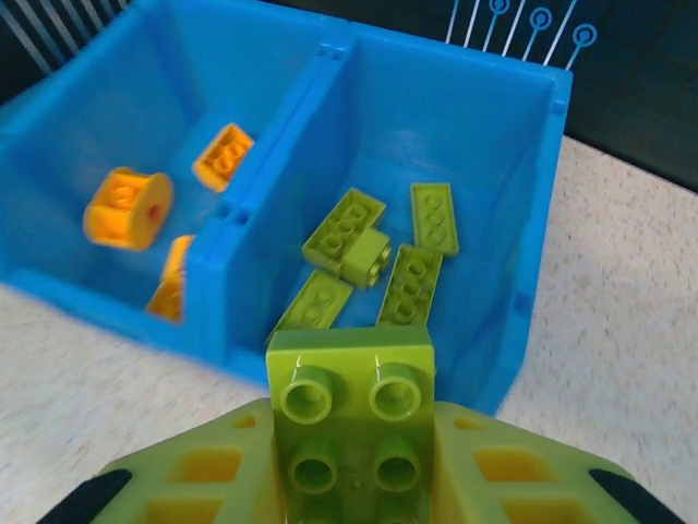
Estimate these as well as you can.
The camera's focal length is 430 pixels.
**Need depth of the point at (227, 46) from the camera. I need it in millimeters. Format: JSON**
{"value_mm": 331}

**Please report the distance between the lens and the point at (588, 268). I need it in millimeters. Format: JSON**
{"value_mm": 330}

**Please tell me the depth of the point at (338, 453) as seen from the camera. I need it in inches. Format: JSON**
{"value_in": 3.3}

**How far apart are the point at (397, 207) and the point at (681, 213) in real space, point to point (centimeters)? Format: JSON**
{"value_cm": 24.0}

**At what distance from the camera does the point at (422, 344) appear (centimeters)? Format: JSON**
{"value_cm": 7.8}

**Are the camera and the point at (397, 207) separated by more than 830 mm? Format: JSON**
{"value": false}

